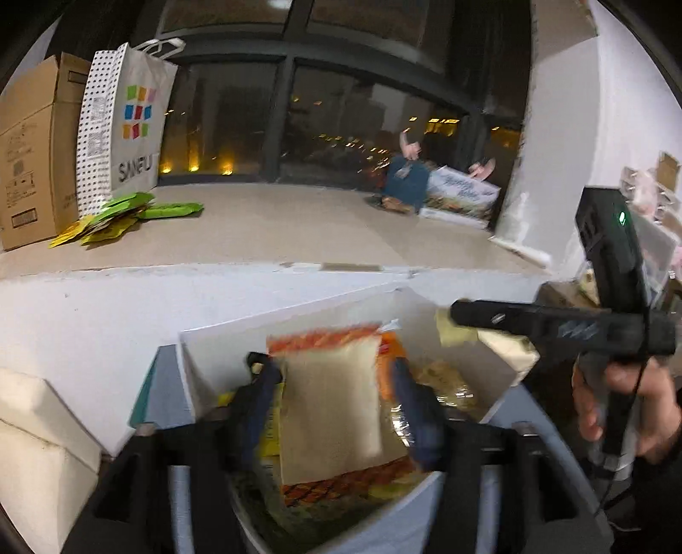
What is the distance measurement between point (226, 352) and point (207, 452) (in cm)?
19.1

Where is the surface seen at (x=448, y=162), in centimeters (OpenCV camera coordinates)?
(44.3, -51.9, 86.8)

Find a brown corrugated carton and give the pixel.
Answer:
[30, 149]

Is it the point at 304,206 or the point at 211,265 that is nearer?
the point at 211,265

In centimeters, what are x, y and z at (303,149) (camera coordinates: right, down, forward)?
(-10.1, -45.5, 72.8)

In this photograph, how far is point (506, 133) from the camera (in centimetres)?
66.9

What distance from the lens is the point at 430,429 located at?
0.077 metres

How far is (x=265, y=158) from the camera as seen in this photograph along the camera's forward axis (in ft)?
2.287

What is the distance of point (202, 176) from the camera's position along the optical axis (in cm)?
66.9

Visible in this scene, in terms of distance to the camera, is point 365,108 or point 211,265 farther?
point 365,108

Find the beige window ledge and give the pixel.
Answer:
(277, 221)

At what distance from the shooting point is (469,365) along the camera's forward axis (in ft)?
0.903

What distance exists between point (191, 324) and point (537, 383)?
145.3 cm

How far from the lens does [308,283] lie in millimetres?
340

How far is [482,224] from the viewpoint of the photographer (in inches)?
29.87

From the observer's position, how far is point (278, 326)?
26.2cm

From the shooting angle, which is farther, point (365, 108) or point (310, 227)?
point (365, 108)

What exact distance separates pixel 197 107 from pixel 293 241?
61.6cm

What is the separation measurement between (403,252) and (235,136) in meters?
0.620
